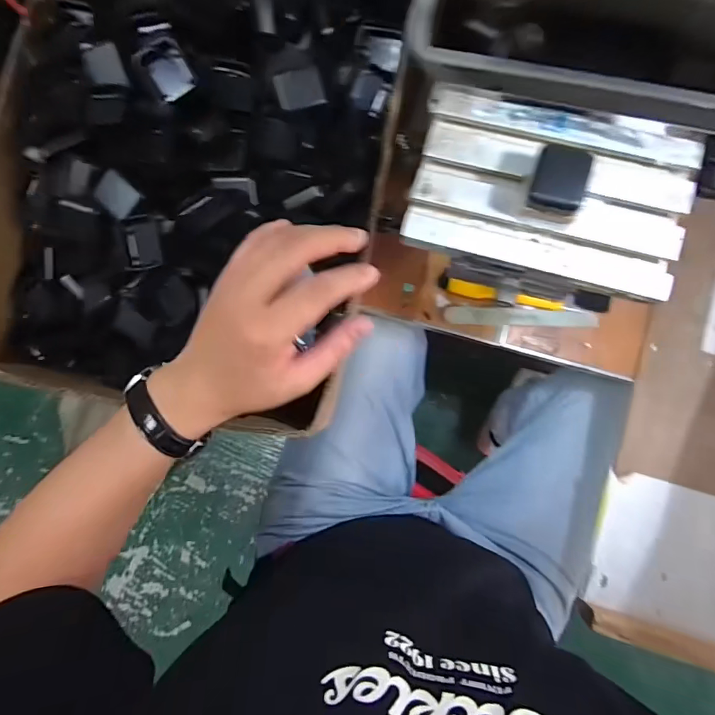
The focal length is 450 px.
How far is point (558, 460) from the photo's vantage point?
1.981 feet

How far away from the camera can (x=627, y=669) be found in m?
0.501

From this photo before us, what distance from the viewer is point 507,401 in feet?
3.193

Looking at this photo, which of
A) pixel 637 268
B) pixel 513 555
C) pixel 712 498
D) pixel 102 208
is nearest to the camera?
pixel 637 268

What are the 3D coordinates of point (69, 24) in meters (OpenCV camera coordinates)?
(-0.287, -0.332, 0.438)

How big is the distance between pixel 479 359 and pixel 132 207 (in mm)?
1037

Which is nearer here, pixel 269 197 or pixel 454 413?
pixel 269 197

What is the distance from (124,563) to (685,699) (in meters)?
1.245

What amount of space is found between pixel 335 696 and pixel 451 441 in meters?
0.966

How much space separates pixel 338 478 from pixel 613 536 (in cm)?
31.9

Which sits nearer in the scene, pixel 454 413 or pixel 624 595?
pixel 624 595

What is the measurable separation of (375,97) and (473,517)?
1.738ft

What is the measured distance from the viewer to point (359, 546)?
1.703 feet

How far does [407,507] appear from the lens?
581 millimetres

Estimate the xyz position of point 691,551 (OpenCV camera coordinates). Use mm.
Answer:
(356, 206, 479)

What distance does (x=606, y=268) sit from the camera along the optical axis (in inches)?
12.60

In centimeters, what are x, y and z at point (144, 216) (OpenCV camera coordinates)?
(-19.0, -12.5, 39.5)

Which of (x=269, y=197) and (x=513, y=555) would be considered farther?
(x=513, y=555)

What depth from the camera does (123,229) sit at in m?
0.396

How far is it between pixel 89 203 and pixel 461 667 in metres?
0.462

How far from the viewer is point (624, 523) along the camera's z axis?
495 mm

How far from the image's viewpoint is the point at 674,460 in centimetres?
50.2

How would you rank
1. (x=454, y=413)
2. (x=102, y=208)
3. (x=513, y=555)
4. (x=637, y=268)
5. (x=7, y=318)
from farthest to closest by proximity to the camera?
1. (x=454, y=413)
2. (x=513, y=555)
3. (x=7, y=318)
4. (x=102, y=208)
5. (x=637, y=268)
